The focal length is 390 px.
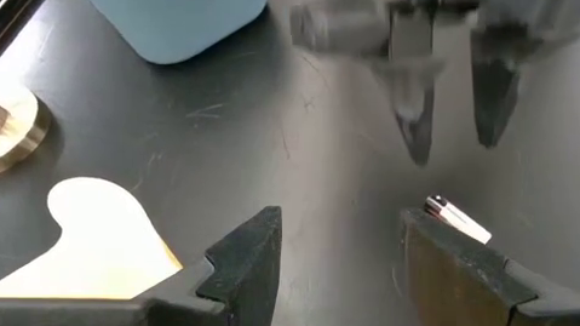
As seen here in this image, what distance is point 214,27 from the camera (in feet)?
1.38

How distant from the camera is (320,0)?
466mm

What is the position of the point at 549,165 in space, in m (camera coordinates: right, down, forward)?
(0.216, 0.002, 0.316)

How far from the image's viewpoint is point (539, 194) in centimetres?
30.4

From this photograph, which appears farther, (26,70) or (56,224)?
(26,70)

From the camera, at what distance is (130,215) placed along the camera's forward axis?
0.647 feet

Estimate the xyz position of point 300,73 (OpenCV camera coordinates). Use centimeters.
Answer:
(1.2, -9.3, 40.7)

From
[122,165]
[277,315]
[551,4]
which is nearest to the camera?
[551,4]

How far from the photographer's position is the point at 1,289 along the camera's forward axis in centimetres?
23.5

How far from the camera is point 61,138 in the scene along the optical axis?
1.319ft

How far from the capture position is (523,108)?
34.9 centimetres

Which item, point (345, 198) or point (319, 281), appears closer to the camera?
point (319, 281)

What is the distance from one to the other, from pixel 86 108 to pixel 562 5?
42.1 cm

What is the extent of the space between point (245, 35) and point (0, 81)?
0.29m

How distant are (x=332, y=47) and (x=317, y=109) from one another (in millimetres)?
200

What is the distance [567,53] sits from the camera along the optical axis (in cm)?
37.5

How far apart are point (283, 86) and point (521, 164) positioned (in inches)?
9.03

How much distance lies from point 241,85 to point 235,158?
8.9 cm

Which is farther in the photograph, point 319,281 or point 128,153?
point 128,153

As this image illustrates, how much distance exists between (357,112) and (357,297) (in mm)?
171

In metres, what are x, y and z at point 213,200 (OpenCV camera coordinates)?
(-0.065, 0.032, 0.341)

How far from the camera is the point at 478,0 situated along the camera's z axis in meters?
0.19

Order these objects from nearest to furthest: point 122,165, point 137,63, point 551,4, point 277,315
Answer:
point 551,4, point 277,315, point 122,165, point 137,63
